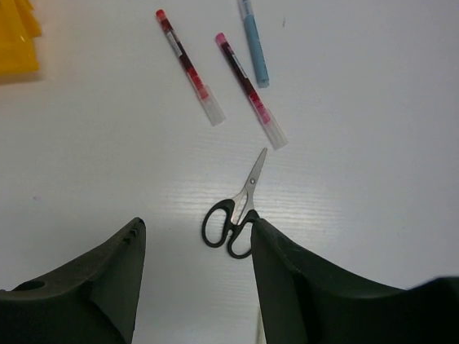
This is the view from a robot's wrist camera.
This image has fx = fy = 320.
[request] what is distance of the black-handled scissors to the camera
Answer in a sentence.
[reply] The black-handled scissors sit about 12.6 inches away.
[request] In the direction the gripper is pointing, how far off is the red pen at (206, 98)? Answer in a sentence.
[reply] The red pen at (206, 98) is 8.0 inches ahead.
[request] Does the black-handled scissors lie on the left-hand or right-hand side of the gripper? Tell me briefly.
[reply] Right for the black-handled scissors.
